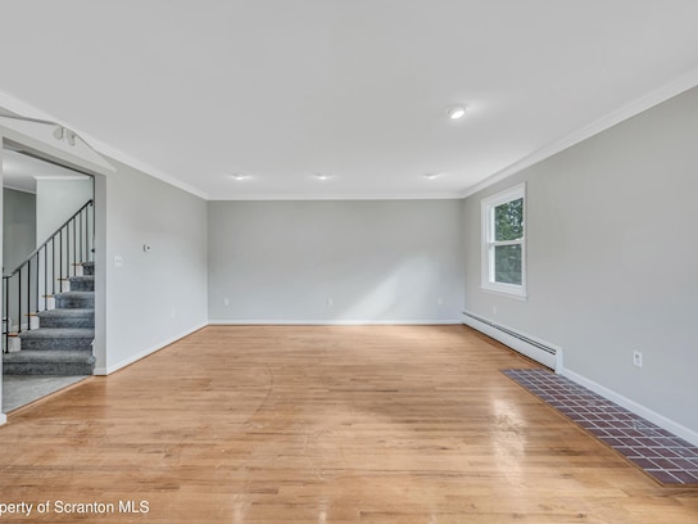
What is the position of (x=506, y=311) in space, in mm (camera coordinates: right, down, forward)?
(2185, 686, 4598)

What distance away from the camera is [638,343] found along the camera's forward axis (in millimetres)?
2574

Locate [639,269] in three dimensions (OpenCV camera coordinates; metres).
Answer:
(2.22, 0.05, 2.56)

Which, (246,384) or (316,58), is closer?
(316,58)

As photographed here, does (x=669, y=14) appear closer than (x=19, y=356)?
Yes

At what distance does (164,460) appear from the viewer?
1911 mm

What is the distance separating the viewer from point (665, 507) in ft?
5.43

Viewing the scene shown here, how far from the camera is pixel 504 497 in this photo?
5.57 ft

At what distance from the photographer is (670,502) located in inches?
66.4

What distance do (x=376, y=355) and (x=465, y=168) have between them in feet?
8.94

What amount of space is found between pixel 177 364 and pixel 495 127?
418cm

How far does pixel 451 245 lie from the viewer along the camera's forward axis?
601 cm

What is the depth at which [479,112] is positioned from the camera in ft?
8.60

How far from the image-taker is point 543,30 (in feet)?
5.49

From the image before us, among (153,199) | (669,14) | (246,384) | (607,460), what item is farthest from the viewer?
(153,199)

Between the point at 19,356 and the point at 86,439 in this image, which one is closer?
the point at 86,439

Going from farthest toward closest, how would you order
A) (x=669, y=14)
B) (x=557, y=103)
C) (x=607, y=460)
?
(x=557, y=103) > (x=607, y=460) > (x=669, y=14)

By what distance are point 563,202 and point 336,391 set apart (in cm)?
296

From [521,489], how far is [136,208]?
4427 millimetres

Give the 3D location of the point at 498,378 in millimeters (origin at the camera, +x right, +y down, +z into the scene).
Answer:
(1511, 1178, 3348)

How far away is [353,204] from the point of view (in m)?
5.93

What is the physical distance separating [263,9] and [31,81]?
178cm

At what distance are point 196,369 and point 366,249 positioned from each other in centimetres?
346
